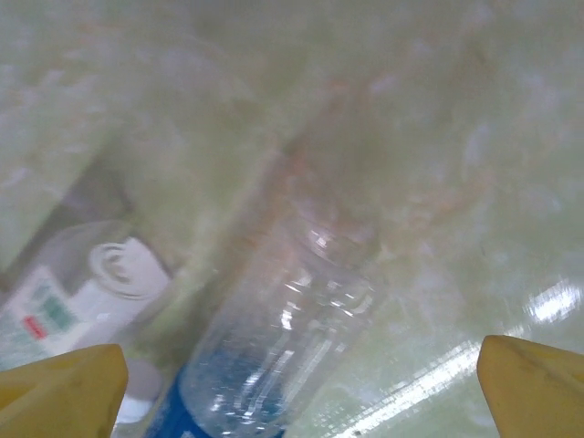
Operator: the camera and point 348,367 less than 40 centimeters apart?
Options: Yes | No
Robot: Yes
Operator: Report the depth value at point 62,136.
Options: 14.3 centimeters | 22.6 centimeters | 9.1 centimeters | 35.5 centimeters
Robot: 22.6 centimeters
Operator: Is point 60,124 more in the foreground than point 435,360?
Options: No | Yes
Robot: No
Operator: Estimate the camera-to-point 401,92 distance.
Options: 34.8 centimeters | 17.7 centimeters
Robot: 17.7 centimeters
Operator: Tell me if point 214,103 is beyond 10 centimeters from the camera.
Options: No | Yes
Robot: Yes
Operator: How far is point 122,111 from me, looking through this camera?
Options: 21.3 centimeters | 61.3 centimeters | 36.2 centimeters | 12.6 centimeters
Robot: 21.3 centimeters
